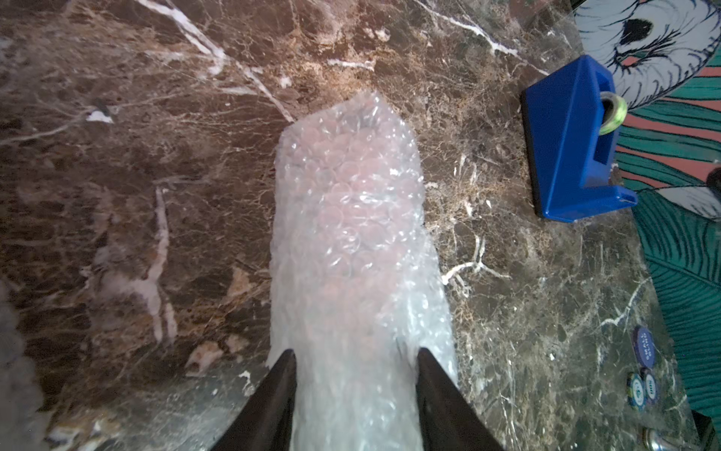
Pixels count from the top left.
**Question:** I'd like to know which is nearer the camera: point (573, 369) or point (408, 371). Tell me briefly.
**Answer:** Weighing point (573, 369) against point (408, 371) for camera distance, the nearer is point (408, 371).

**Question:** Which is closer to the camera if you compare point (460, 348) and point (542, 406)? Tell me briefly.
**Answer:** Between point (460, 348) and point (542, 406), the one closer to the camera is point (460, 348).

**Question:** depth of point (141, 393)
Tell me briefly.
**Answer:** Measured from the camera, point (141, 393) is 11.3 cm away.

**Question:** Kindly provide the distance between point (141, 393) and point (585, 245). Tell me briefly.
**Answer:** Straight-line distance, point (141, 393) to point (585, 245): 44.2 cm.

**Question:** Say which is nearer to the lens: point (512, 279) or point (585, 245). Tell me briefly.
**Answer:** Of point (512, 279) and point (585, 245), the lower depth value goes to point (512, 279).

